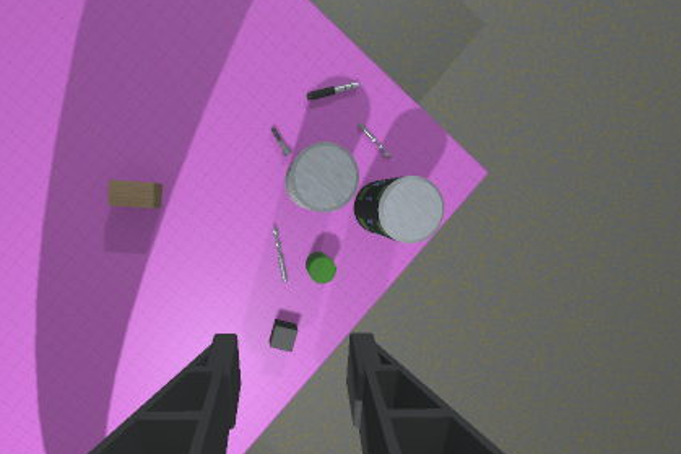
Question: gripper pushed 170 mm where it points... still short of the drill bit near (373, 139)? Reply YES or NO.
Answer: YES.

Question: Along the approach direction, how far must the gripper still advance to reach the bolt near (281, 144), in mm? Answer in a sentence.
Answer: Along the tool axis, the bolt near (281, 144) sits beyond the tool tip by 403 mm.

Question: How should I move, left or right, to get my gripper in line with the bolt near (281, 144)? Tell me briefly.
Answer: The bolt near (281, 144) is positioned to the gripper's left.

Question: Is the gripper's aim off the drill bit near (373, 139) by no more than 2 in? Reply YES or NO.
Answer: NO.

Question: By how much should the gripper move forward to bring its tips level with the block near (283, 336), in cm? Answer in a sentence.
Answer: Along where the gripper points, the separation between its tips and the block near (283, 336) is 30.8 cm.

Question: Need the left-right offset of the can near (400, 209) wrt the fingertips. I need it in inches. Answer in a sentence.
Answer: I need to move sideways to line up with the can near (400, 209), and the move is 4.1 in to the right.

